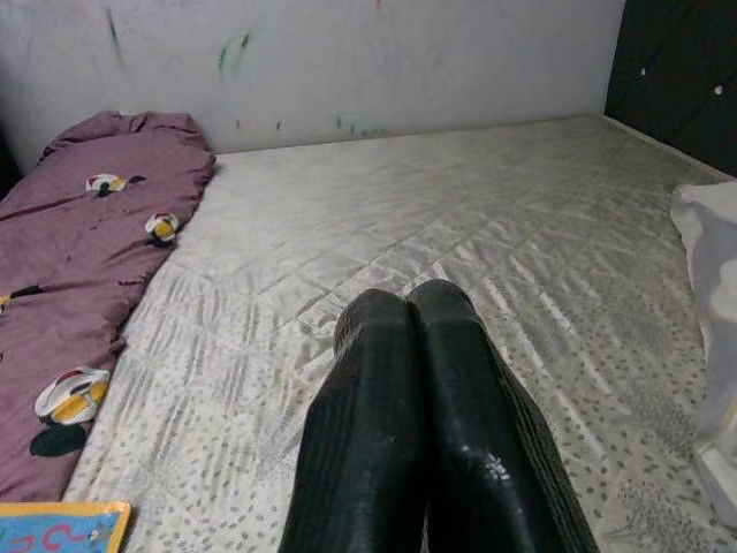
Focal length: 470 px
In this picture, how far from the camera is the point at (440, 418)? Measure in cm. Approx. 6.4 cm
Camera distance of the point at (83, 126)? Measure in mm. Approx. 1281 mm
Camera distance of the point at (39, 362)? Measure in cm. Approx. 65.0 cm
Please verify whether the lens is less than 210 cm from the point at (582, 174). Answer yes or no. Yes
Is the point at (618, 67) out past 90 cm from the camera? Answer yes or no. Yes
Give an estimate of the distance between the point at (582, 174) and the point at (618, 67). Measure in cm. Approx. 47.9 cm
